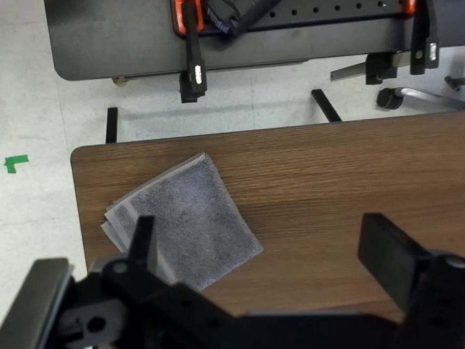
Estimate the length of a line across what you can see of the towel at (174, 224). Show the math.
Actual size ≈ 17.3 cm
Endpoints: (149, 181), (209, 284)
Size in the image = sqrt((209 - 149)^2 + (284 - 181)^2) = 119 px
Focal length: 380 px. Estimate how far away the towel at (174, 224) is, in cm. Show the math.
Depth = focal length * actual size / size in the image = 380 * 17.3 / 119 = 55.2 cm
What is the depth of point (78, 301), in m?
0.105
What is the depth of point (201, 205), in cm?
52.2
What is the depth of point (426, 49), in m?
0.418
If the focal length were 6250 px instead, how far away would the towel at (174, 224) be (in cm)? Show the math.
Depth = focal length * actual size / size in the image = 6250 * 17.3 / 119 = 908.6 cm
